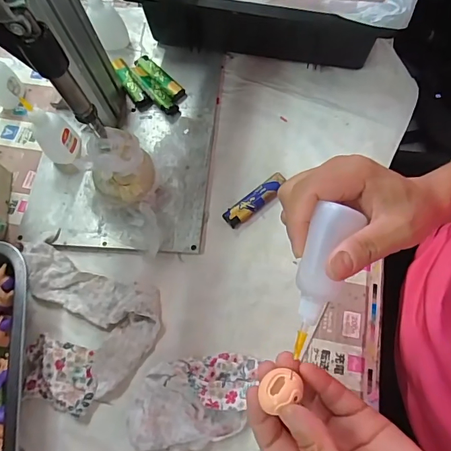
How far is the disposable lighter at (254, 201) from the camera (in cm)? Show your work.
Endpoints: (226, 224), (285, 178)
Actual size ≈ 8.1 cm
Size in pixels = √((285 - 226)² + (224 - 178)²) = 75 px
Focal length ≈ 420 px
Distance from the camera = focal length × actual size / size in pixels = 420 × 8.1 / 75 = 45.4 cm
